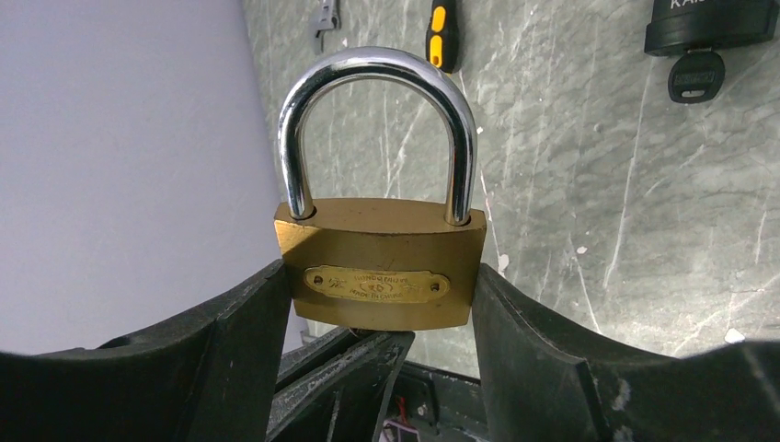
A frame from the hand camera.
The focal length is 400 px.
At full length, the padlock @ 380,255 measures close to 9.4 cm.
Side to side, the width of the padlock @ 380,255 is about 5.9 cm.
The distance of the padlock @ 380,255 from the screwdriver @ 442,34 is about 29.8 cm.
